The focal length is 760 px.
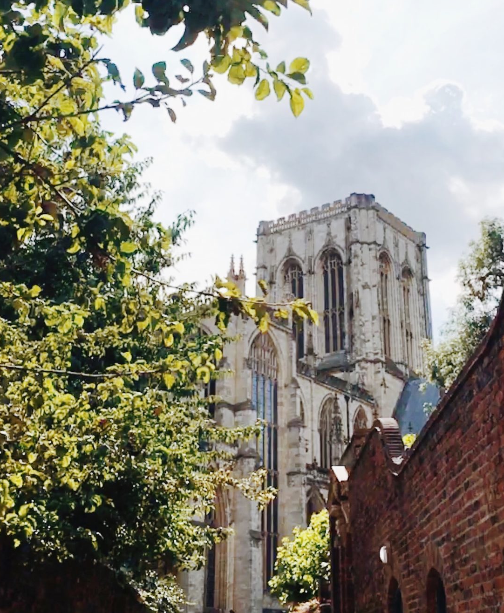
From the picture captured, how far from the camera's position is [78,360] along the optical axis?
12478mm

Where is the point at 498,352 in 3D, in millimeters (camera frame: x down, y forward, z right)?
(275, 4618, 1471)

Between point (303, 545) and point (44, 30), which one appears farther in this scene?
point (303, 545)

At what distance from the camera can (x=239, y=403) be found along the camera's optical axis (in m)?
38.5

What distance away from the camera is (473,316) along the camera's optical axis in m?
26.5

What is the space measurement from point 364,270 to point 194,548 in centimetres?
4555

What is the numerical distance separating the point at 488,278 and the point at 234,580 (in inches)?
754

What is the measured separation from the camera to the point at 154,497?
1054 centimetres

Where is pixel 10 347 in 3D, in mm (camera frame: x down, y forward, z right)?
(299, 5466, -1754)

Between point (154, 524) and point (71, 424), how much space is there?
4231mm

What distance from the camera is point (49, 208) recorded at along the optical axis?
4.02 m

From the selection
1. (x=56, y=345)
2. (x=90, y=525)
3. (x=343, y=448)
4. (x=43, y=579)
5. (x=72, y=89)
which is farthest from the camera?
(x=343, y=448)

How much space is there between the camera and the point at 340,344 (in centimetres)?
5723

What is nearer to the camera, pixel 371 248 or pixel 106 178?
pixel 106 178

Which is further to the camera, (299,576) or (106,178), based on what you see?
(299,576)

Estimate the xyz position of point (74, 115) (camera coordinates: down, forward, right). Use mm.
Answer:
(-892, 3485, -829)

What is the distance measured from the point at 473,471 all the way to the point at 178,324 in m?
2.23

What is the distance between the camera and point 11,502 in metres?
5.02

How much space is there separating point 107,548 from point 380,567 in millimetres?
3654

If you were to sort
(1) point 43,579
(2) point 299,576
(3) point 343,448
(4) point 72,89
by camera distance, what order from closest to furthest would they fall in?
(4) point 72,89
(1) point 43,579
(2) point 299,576
(3) point 343,448

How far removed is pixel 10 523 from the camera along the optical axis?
5.80 m

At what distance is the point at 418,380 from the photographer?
190 ft

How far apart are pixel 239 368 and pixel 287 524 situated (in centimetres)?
868
